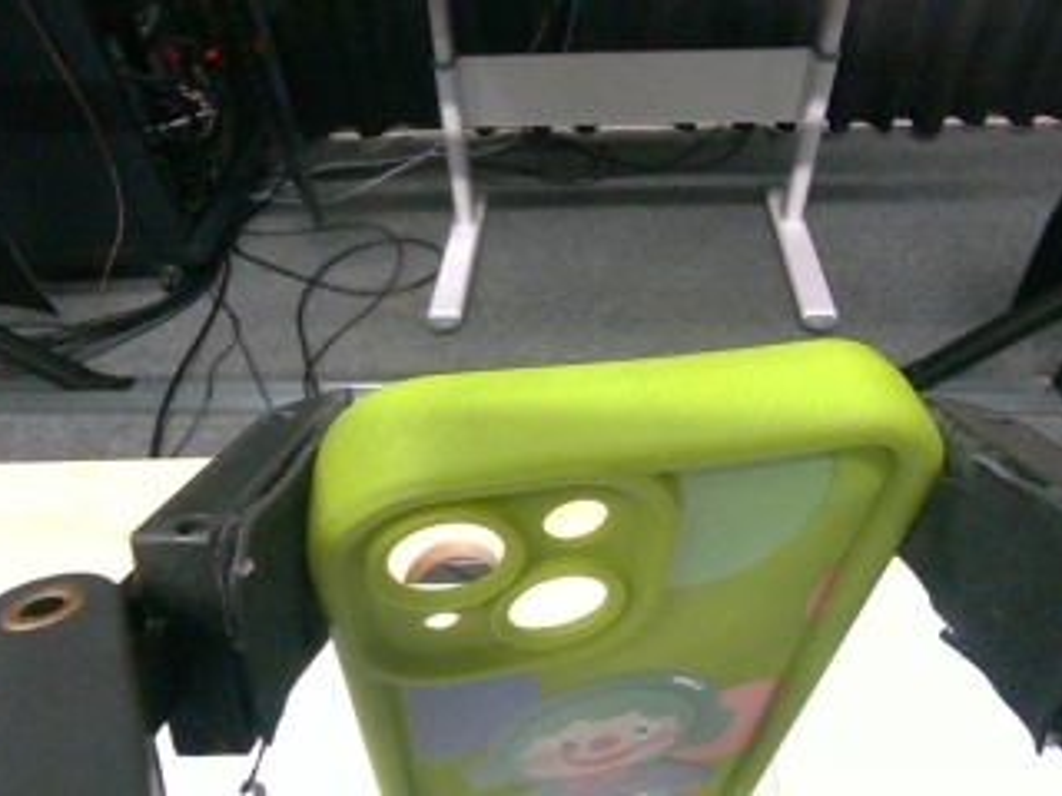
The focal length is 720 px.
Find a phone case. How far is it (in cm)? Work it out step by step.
Location: (605, 532)
Edges: (322, 609), (887, 557)
Apparent span = sqrt((887 - 322)^2 + (609 - 557)^2) = 567 px
Real span: about 6.8 cm
Depth = focal length * real span / apparent span = 720 * 6.8 / 567 = 8.6 cm
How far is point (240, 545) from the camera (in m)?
0.07
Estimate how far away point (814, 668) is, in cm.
10.8
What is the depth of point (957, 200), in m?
1.72
